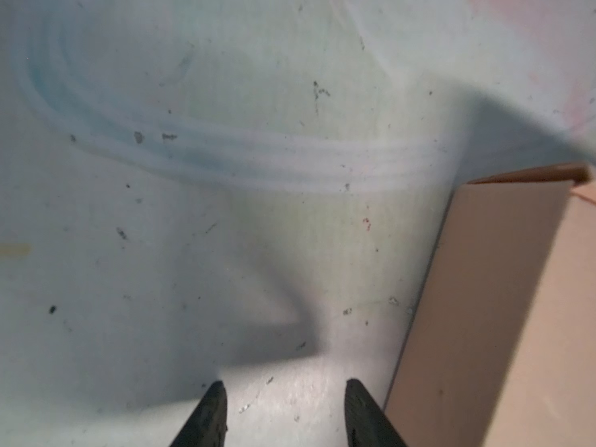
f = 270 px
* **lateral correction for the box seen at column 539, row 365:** Right: 7.6 centimeters
